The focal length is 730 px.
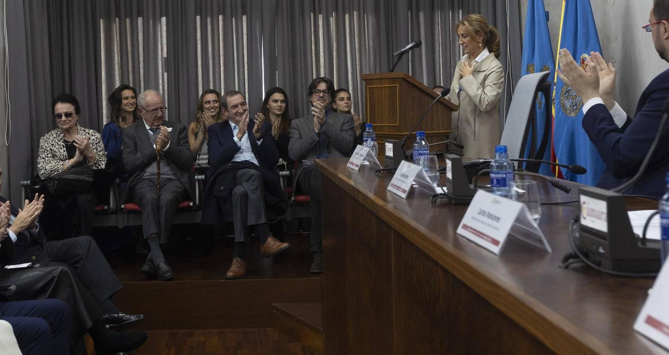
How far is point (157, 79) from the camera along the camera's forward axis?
600 cm

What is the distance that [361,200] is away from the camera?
2073 mm

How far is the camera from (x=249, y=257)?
16.1 ft

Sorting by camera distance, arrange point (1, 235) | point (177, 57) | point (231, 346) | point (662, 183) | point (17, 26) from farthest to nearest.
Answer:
1. point (177, 57)
2. point (17, 26)
3. point (231, 346)
4. point (1, 235)
5. point (662, 183)

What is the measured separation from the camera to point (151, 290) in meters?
4.19

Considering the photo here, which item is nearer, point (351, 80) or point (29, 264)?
point (29, 264)

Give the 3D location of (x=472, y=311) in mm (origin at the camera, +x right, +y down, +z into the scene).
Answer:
(213, 207, 1124)

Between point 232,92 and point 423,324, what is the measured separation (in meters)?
3.62

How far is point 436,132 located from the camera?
12.2 ft

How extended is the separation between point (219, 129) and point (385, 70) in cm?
175

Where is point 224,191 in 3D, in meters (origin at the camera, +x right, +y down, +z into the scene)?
(-0.69, 0.09, 4.60)

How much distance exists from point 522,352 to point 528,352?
2cm

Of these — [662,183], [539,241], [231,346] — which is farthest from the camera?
[231,346]

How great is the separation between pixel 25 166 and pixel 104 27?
1719mm

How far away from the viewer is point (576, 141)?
12.5 ft

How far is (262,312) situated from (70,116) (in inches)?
72.2

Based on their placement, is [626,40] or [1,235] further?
[626,40]

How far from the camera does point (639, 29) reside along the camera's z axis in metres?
3.70

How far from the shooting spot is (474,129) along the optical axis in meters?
4.03

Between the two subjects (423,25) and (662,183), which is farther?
(423,25)

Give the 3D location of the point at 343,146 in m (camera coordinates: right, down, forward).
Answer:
(0.06, -0.21, 4.83)

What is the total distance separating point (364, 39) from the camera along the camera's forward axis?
239 inches

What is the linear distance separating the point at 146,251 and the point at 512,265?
4.26 meters
